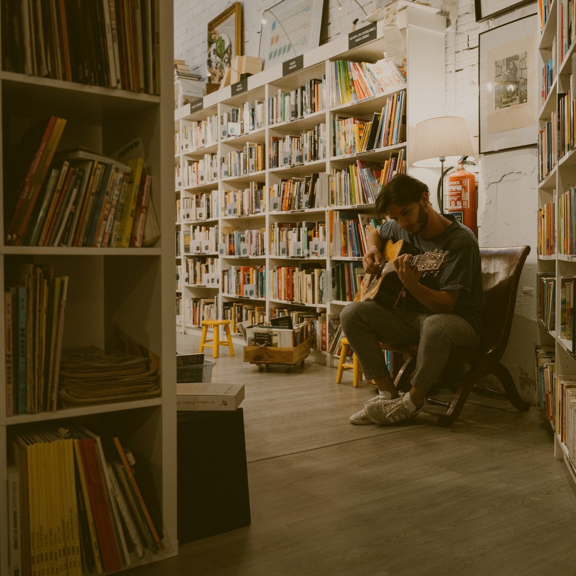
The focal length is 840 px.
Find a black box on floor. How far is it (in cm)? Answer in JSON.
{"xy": [210, 474], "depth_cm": 296.7}
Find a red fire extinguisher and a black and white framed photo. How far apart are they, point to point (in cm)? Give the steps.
Red fire extinguisher: at (463, 197), depth ~ 467.0 cm
Black and white framed photo: at (507, 86), depth ~ 458.7 cm
Offset across the image ~ 64.0 cm
Depth offset = 467.0 - 458.7 = 8.3 cm
Distance = sqrt(offset across the image**2 + depth offset**2) = sqrt(64.0**2 + 8.3**2) = 64.5 cm
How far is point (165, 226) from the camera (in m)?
2.810
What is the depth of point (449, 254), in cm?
417.0
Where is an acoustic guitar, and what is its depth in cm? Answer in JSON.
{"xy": [389, 276], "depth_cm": 424.0}
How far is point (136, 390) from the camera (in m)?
2.805
